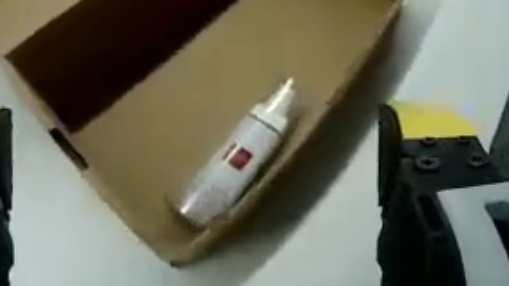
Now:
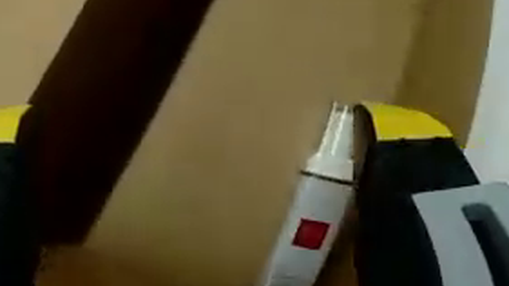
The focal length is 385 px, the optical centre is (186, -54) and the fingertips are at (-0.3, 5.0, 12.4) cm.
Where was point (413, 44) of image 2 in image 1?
[353, 67]
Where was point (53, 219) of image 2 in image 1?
[56, 110]
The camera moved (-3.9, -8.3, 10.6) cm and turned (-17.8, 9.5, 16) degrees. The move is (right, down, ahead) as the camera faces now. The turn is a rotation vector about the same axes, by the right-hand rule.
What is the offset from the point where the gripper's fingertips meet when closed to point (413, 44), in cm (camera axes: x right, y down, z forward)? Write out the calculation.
In image 1: (353, 67)
Lens distortion: large, but it mostly cancels out here
Without the rotation = (353, 67) rotated by (17.8, -9.5, -16) degrees = (287, -96)
Shift in y = -96 - 44 = -140 px
Pixels from centre = -96 - (-54) = -42 px
Depth = (focal length · move down - pixels from centre · move ahead) / shift = (385 · (-8.3) - (-42) · 10.6) / (-140) = (-3195.5 - (-445.2)) / (-140) = -2750.3 / (-140) = 19.6 cm
Right of the camera ≈ 13.6 cm
Down from the camera ≈ 5.9 cm
Offset = (right, down, depth) - fingertips = (13.6, 5.9, 19.6) - (-0.3, 5.0, 12.4) = (13.9, 0.9, 7.2) cm
Is that point where the fingertips would close? no
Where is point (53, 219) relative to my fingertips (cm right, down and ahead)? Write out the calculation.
In image 1: (56, 110)
Lens distortion: too large to triangulate
Depth ≈ 15.7 cm
Right of the camera ≈ -7.1 cm
Down from the camera ≈ 14.6 cm
Offset = (right, down, depth) - fingertips = (-7.1, 14.6, 15.7) - (-0.3, 5.0, 12.4) = (-6.8, 9.6, 3.3) cm
Is that point where the fingertips would close? no
